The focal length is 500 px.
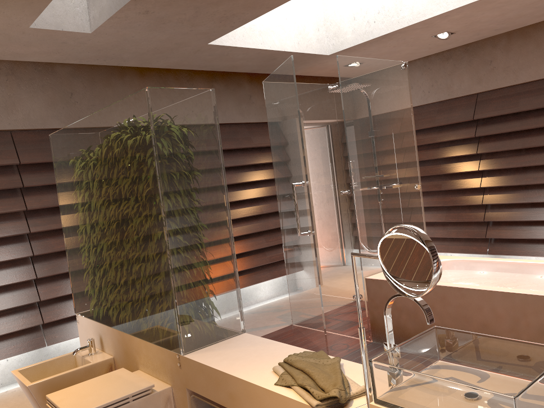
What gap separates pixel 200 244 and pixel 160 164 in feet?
1.35

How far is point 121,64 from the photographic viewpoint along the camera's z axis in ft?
14.5

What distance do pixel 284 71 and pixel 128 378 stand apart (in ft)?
7.92

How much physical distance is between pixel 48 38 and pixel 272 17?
1.98 meters

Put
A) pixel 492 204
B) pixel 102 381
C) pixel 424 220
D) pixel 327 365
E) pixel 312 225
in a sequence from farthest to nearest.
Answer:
1. pixel 492 204
2. pixel 424 220
3. pixel 312 225
4. pixel 102 381
5. pixel 327 365

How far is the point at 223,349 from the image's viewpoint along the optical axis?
2253 mm

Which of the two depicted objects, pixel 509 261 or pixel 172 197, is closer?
pixel 172 197

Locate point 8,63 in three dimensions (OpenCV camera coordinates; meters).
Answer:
(-2.16, -1.15, 4.10)

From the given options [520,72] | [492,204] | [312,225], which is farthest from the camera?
[492,204]

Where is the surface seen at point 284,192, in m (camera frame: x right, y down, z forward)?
(0.11, -0.10, 4.20)

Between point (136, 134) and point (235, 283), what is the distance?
849mm

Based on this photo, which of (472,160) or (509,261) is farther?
(472,160)

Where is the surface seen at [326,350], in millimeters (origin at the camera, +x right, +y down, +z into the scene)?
(405, 1080, 3683)

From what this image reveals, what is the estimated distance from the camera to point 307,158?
15.5ft

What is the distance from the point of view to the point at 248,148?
5.67 metres

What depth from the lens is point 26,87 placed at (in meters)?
4.18

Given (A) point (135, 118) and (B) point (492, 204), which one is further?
(B) point (492, 204)

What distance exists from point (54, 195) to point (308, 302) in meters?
2.32

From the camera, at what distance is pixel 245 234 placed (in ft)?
18.0

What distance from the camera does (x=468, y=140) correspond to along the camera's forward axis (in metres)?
5.64

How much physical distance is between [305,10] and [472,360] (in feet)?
13.3

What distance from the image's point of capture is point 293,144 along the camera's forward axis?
3.80 m

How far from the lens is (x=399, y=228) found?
13.6 feet
